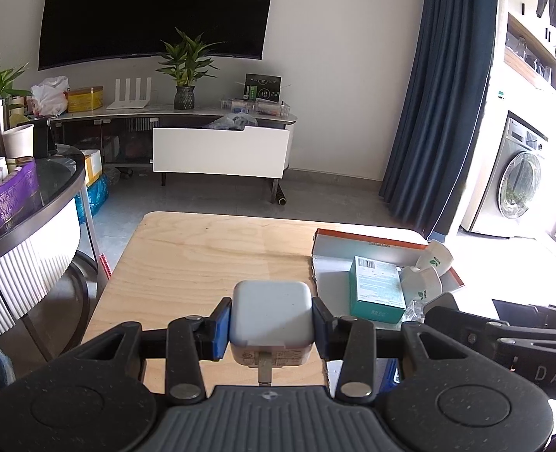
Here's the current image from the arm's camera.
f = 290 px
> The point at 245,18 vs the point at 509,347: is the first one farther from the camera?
Yes.
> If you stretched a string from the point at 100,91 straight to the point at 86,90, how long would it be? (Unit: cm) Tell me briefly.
Close to 11.0 centimeters.
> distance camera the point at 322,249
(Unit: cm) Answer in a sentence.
I'd say 45.7 centimeters.
